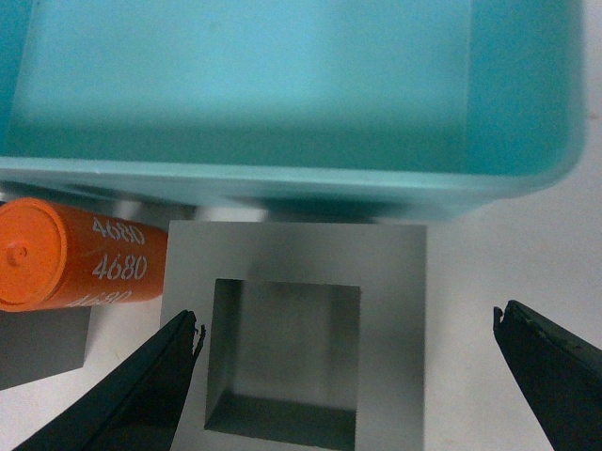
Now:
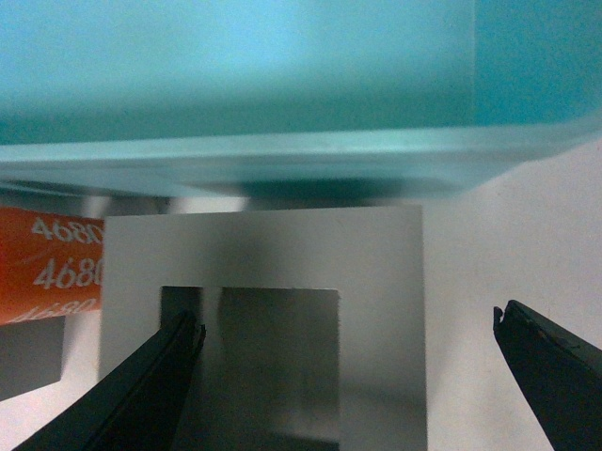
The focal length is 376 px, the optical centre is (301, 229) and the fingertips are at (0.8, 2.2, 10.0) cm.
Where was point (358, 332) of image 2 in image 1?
[374, 320]
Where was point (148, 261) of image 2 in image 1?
[204, 258]
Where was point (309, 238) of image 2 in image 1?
[339, 246]
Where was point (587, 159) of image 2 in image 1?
[550, 198]
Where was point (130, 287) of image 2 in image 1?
[187, 278]
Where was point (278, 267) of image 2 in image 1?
[314, 267]
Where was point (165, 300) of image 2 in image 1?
[217, 289]
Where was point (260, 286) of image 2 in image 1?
[298, 281]
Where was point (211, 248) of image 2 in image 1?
[258, 250]
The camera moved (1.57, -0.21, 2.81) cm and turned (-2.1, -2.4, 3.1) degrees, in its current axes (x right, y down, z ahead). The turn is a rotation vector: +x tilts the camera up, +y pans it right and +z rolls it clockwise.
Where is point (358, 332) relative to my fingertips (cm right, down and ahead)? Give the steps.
Same point in image 1: (374, 320)
Lens distortion: small
Corrected for the turn = (374, 320) rotated by (2.1, 2.4, -3.1) degrees = (394, 302)
Shift in x = 394 - 358 = 36 px
Pixels from centre = 394 - 301 = 93 px
Depth = (focal length * move right - pixels from centre * move ahead) / shift = (376 * 1.57 - 93 * 2.81) / 36 = (590.32 - 261.33) / 36 = 328.99 / 36 = 9.1 cm
Right of the camera = (x - centre x) * depth / focal length = (358 - 301) * 9.1 / 376 = 1.4 cm
Down from the camera = (y - centre y) * depth / focal length = (332 - 229) * 9.1 / 376 = 2.5 cm
From the fingertips = (right, down, depth) - fingertips = (1.4, 2.5, 9.1) - (0.8, 2.2, 10.0) = (0.6, 0.3, -0.9) cm
Is that point where the fingertips would close? yes
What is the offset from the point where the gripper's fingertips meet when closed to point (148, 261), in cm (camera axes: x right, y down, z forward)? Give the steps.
Same point in image 1: (204, 258)
Lens distortion: small
Corrected for the turn = (204, 258) rotated by (2.1, 2.4, -3.1) degrees = (222, 249)
Shift in x = 222 - 148 = 74 px
Pixels from centre = 222 - 301 = -79 px
Depth = (focal length * move right - pixels from centre * move ahead) / shift = (376 * 1.57 - (-79) * 2.81) / 74 = (590.32 - (-221.99)) / 74 = 812.31 / 74 = 11.0 cm
Right of the camera = (x - centre x) * depth / focal length = (148 - 301) * 11.0 / 376 = -4.5 cm
Down from the camera = (y - centre y) * depth / focal length = (261 - 229) * 11.0 / 376 = 0.9 cm
From the fingertips = (right, down, depth) - fingertips = (-4.5, 0.9, 11.0) - (0.8, 2.2, 10.0) = (-5.3, -1.3, 1.0) cm
Is that point where the fingertips would close? no
